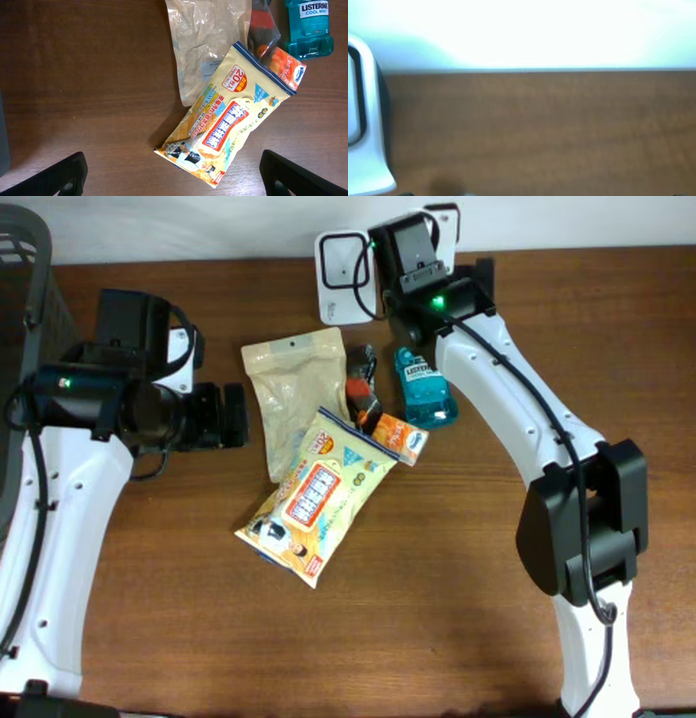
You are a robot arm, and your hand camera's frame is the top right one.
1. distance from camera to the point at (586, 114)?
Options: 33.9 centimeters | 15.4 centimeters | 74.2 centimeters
33.9 centimeters
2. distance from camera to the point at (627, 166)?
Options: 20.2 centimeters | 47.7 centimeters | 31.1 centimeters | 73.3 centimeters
31.1 centimeters
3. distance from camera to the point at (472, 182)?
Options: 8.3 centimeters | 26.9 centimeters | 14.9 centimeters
26.9 centimeters
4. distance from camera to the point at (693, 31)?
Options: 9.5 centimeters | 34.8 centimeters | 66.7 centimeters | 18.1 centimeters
34.8 centimeters
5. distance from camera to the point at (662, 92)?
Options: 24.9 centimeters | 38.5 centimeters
38.5 centimeters
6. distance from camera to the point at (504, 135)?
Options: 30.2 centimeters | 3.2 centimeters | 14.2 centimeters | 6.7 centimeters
30.2 centimeters
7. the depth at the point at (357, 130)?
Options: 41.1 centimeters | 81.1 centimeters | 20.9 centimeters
20.9 centimeters
